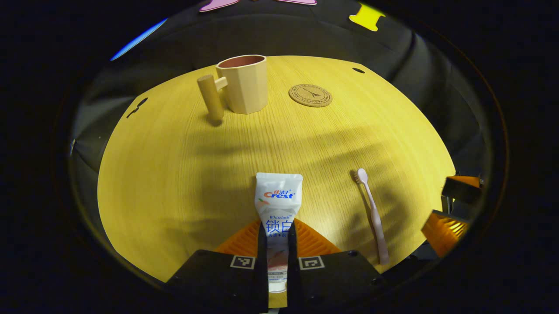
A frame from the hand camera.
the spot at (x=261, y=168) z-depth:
18 cm.
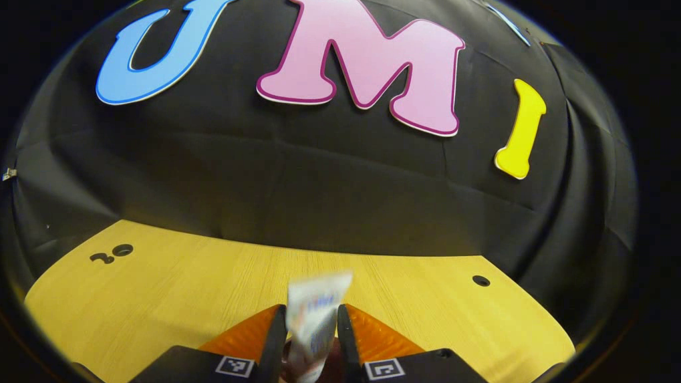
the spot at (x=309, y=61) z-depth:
27 cm.
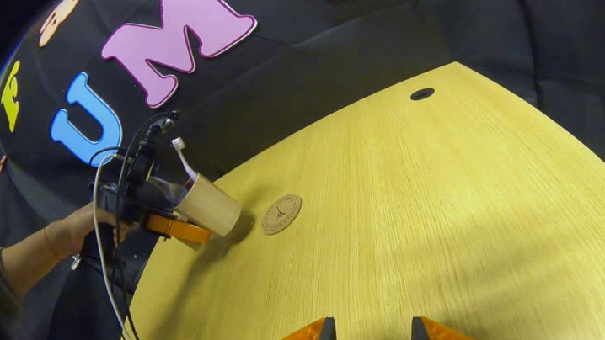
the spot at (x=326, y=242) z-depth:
33 cm.
